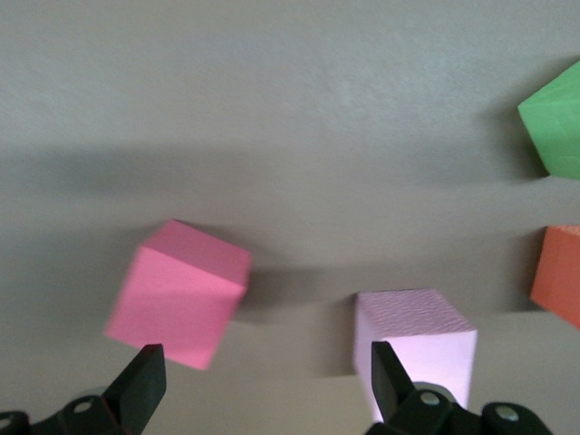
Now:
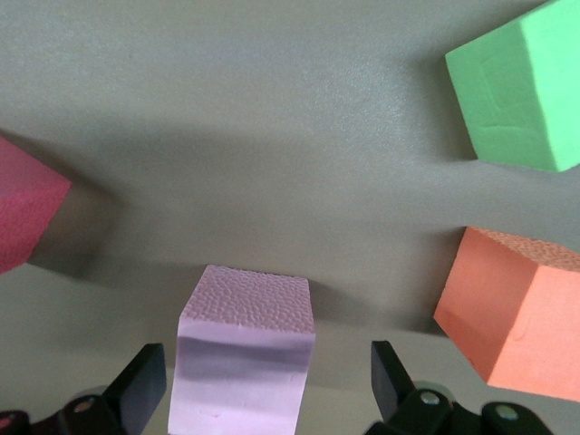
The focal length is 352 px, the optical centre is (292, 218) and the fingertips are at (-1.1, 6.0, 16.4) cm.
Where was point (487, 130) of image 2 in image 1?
[561, 159]
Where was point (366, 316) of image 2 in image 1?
[478, 307]
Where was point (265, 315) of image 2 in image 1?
[430, 324]
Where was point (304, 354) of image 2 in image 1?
[467, 347]
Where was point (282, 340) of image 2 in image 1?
[451, 340]
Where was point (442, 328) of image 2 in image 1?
[541, 306]
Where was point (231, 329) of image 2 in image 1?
[416, 339]
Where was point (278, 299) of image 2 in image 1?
[427, 309]
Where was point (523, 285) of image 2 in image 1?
out of view
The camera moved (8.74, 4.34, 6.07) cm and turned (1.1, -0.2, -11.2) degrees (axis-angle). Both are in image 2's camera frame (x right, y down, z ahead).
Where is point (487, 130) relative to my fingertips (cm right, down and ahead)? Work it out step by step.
Match in image 1: (561, 159)
Lens distortion: small
Corrected for the turn = (561, 159) rotated by (-1.1, 0.2, 11.2) degrees = (568, 219)
Parallax in y = 219 - 130 = 89 px
Pixels from centre = 219 - 218 = 1 px
Depth = (focal length × move down - pixels from centre × move ahead) / parallax = (352 × 4.34 - 1 × 6.07) / 89 = (1527.68 - 6.07) / 89 = 1521.61 / 89 = 17.1 cm
Right of the camera ≈ 9.6 cm
Down from the camera ≈ -4.4 cm
Offset = (right, down, depth) - fingertips = (9.6, -4.4, 17.1) - (-1.1, 6.0, 16.4) = (10.7, -10.4, 0.7) cm
Between the fingers? no
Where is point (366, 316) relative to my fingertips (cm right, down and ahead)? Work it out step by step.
Match in image 1: (478, 307)
Lens distortion: small
Corrected for the turn = (478, 307) rotated by (-1.1, 0.2, 11.2) degrees = (459, 349)
Parallax in x = 459 - 366 = 93 px
Pixels from centre = 459 - 292 = 167 px
Depth = (focal length × move right - pixels from centre × move ahead) / parallax = (352 × 8.74 - 167 × 6.07) / 93 = (3076.48 - 1013.69) / 93 = 2062.79 / 93 = 22.2 cm
Right of the camera = (x - centre x) × depth / focal length = (366 - 292) × 22.2 / 352 = 4.7 cm
Down from the camera = (y - centre y) × depth / focal length = (316 - 218) × 22.2 / 352 = 6.2 cm
Offset = (right, down, depth) - fingertips = (4.7, 6.2, 22.2) - (-1.1, 6.0, 16.4) = (5.8, 0.2, 5.8) cm
Between the fingers? no
